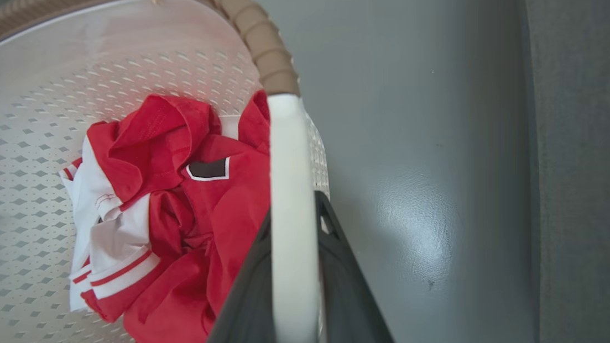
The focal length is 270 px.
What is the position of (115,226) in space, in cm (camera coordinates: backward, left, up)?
(-18.5, 13.7, -4.0)

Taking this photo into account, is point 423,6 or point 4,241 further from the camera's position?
point 423,6

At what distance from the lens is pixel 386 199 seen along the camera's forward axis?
12.62 inches

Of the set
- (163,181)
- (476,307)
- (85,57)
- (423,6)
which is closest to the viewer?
(85,57)

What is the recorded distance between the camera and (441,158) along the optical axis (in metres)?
0.314

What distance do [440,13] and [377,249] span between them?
0.296 meters

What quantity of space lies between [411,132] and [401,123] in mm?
16

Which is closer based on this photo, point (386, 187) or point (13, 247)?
point (13, 247)

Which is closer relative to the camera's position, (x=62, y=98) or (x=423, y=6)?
(x=62, y=98)

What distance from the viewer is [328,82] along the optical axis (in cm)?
36.4

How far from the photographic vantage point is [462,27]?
0.329 m

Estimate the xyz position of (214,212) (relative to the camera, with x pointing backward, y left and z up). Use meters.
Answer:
(-0.174, 0.060, -0.027)

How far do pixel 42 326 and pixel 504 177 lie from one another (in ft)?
1.460

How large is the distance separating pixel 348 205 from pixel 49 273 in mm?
298

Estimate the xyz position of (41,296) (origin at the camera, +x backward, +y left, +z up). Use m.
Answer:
(-0.197, 0.215, -0.103)

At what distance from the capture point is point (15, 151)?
190 millimetres

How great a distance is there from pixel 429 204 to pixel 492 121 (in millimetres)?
113

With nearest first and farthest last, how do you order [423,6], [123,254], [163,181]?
[123,254], [163,181], [423,6]

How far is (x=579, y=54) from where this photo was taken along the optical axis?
16.3 centimetres

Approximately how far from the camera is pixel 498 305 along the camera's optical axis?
27.8 cm

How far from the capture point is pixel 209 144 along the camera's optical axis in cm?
20.1

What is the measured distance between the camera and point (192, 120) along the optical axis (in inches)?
7.34

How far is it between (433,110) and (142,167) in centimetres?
30.7
